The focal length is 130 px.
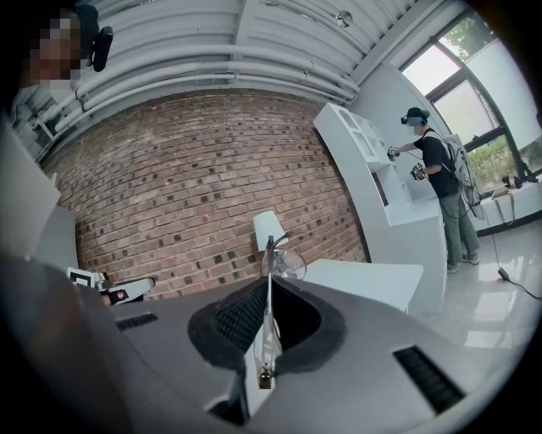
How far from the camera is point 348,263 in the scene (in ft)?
1.83

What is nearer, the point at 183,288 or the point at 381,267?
the point at 381,267

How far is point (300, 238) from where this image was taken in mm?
814

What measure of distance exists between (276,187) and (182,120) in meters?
0.91

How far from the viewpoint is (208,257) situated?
628 millimetres

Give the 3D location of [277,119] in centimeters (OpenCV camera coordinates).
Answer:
(5.5, -88.2, 101.0)

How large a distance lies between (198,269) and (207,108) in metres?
1.22

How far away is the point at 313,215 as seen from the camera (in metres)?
0.89

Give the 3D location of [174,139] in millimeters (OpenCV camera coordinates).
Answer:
(-679, -531, 688)

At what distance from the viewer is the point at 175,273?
21.71 inches

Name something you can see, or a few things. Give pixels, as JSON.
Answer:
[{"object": "thin wire-framed glasses", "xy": [283, 264]}]

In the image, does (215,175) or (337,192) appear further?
(337,192)

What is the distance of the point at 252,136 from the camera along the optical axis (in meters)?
0.88

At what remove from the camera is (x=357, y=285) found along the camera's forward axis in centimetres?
36.2

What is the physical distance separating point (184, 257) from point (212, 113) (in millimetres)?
1083

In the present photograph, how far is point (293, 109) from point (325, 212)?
3.715 feet

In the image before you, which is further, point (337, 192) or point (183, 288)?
point (337, 192)

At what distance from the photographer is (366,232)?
91.0cm
